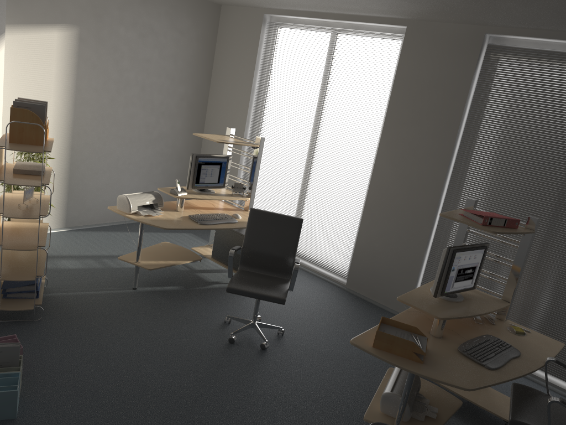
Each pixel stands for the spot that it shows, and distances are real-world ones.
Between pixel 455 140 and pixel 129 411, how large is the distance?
368cm

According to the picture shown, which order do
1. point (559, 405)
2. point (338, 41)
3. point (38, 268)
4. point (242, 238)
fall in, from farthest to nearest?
point (338, 41), point (242, 238), point (38, 268), point (559, 405)

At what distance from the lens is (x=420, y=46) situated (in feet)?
16.1

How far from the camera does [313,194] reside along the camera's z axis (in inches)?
235

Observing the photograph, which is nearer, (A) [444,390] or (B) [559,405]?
(B) [559,405]

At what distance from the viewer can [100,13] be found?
5.41 metres

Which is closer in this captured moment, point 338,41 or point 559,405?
point 559,405

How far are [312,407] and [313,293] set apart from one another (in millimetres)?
1989

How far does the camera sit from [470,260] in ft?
11.6

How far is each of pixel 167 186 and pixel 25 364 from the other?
12.4 ft

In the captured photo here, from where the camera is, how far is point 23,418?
291 cm

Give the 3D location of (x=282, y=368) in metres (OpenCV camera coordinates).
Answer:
(0.00, 1.24, 3.90)

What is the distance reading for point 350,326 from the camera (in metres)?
4.84

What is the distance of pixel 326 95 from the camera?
5731 millimetres

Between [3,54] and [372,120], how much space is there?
3.63 meters

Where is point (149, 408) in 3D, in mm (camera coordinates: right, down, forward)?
(-867, 1273, 3184)

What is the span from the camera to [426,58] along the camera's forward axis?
4.87m

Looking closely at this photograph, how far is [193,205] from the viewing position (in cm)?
527

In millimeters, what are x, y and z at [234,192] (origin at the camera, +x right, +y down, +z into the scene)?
(-540, -219, 5473)

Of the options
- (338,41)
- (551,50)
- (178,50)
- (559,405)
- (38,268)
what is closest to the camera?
(559,405)

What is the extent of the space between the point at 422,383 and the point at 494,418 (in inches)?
29.6

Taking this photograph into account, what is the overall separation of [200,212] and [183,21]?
9.00 feet

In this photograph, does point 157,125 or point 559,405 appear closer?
point 559,405
